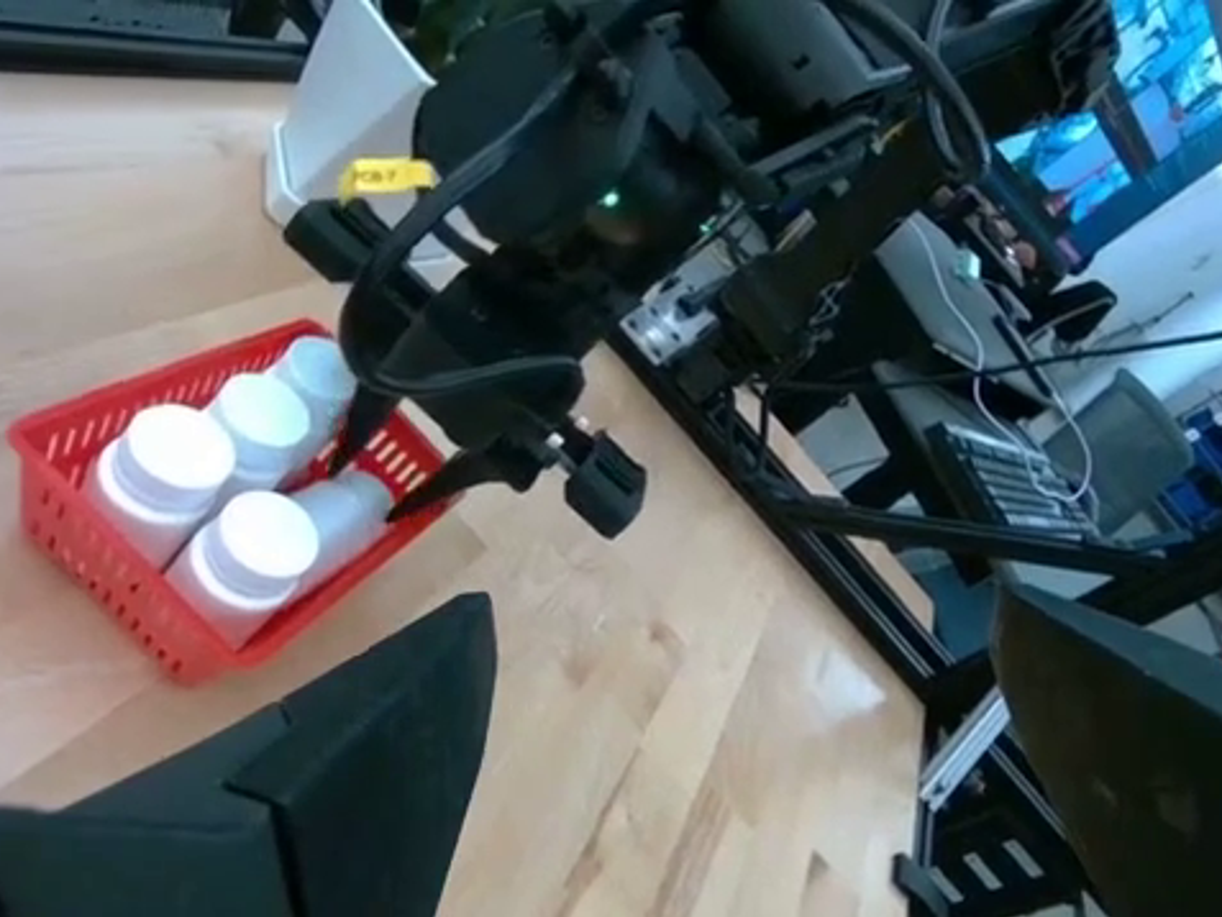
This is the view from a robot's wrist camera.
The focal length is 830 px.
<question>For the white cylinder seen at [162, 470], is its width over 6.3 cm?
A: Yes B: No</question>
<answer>B</answer>
